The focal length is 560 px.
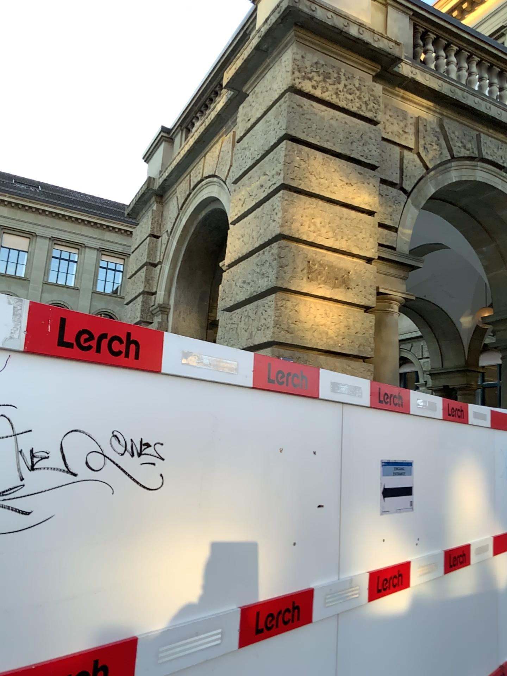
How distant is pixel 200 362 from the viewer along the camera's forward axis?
7.03 ft

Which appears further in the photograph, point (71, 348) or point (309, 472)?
point (309, 472)

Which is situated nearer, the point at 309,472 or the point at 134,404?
the point at 134,404

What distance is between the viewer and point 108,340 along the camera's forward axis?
1830 millimetres

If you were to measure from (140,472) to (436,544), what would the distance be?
2.60 metres

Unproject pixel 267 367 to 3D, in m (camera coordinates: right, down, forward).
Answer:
(0.06, 0.16, 2.44)

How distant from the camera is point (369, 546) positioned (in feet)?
9.97

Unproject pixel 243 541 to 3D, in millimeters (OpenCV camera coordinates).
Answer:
(-39, 851, 2264)

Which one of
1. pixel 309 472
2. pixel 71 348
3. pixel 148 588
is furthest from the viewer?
pixel 309 472

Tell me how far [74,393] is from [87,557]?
1.64 ft

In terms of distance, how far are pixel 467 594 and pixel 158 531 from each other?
3107 mm

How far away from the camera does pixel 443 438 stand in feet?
12.8

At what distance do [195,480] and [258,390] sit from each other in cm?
49

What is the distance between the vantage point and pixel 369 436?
10.2 ft

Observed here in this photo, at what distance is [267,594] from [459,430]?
2.30 metres

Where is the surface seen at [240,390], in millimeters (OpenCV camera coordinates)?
(-50, 246, 2293)

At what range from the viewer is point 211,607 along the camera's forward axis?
2.10 m

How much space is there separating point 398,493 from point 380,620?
0.69 m

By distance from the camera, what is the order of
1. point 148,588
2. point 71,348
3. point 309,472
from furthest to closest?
point 309,472, point 148,588, point 71,348

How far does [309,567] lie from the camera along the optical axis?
2607mm

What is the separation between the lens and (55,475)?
5.41 ft

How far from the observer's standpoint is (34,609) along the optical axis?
1.57 metres

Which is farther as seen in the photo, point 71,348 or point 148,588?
point 148,588
